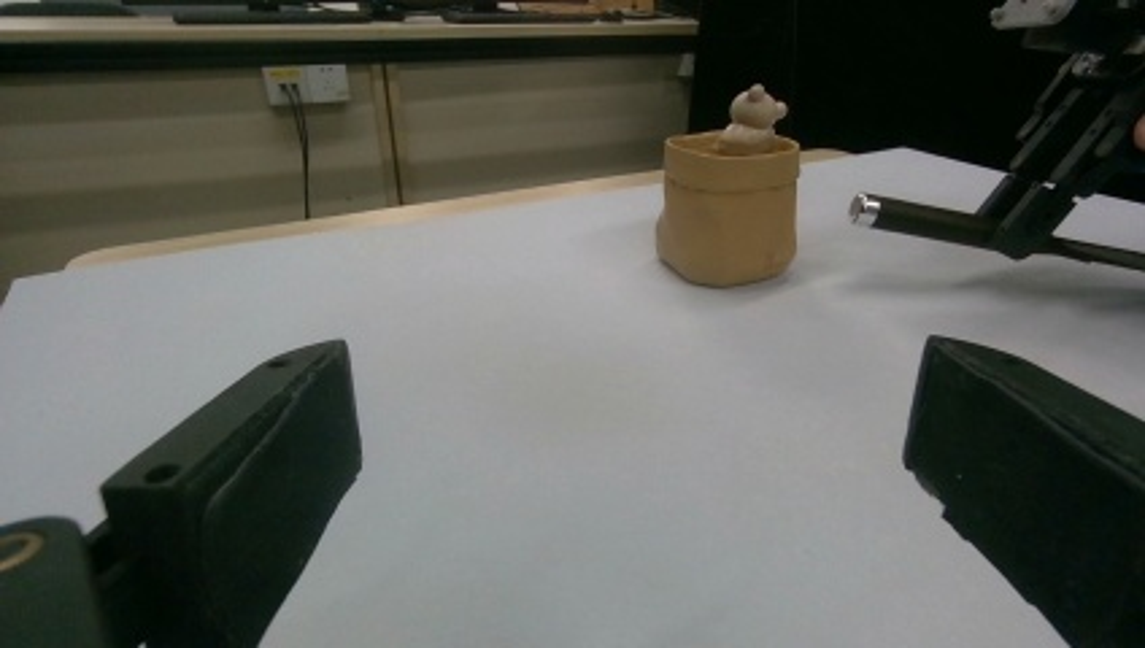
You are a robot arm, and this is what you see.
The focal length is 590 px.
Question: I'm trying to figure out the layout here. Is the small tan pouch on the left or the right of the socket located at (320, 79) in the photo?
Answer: Right

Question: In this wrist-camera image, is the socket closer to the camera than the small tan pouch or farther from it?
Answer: Farther

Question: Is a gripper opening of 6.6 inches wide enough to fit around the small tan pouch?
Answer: Yes

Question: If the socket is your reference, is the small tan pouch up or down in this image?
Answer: Down

